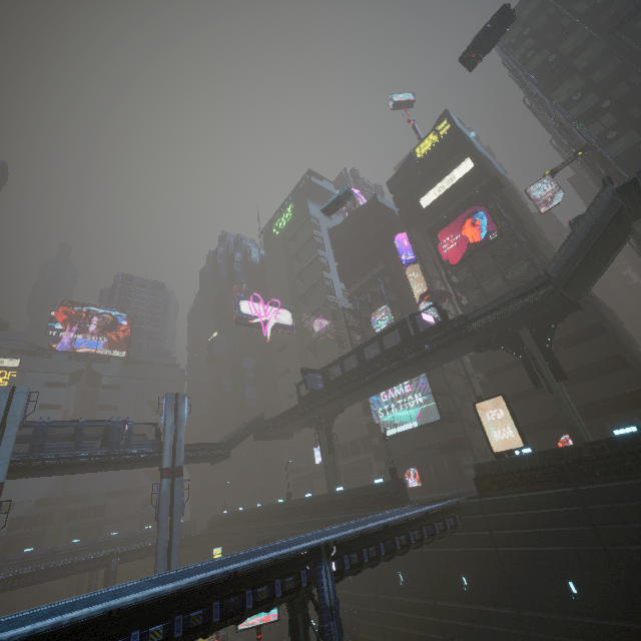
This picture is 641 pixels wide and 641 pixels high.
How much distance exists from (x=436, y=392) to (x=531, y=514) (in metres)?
19.7

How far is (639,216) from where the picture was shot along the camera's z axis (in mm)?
22391

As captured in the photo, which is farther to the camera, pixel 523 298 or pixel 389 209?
pixel 389 209

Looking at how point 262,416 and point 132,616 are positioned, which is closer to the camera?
point 132,616

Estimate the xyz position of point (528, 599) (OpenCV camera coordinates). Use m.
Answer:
(12.46, 16.73, 19.22)

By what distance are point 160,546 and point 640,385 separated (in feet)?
142

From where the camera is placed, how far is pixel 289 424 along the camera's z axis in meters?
44.0

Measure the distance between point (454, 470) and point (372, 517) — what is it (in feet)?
54.4

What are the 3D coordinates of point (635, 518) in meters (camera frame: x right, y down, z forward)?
(16.02, 10.06, 16.30)

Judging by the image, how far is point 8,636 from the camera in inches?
333

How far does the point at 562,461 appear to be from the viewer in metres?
19.6

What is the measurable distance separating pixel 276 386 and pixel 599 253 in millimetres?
68474

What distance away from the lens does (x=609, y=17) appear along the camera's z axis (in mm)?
31344

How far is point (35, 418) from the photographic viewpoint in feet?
261

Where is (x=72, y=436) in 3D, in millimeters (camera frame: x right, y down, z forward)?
(-26925, 12565, 34812)

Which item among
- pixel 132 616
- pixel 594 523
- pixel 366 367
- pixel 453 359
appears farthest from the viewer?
pixel 366 367

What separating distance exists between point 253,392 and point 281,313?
21636mm

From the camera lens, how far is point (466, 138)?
40.8 meters

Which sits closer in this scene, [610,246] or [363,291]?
[610,246]

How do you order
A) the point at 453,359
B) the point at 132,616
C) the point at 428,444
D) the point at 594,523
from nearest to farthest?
the point at 132,616
the point at 594,523
the point at 453,359
the point at 428,444

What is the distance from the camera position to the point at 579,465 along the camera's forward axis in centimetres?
1872

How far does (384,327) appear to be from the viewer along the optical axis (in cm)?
4353

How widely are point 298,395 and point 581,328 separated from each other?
3052 centimetres
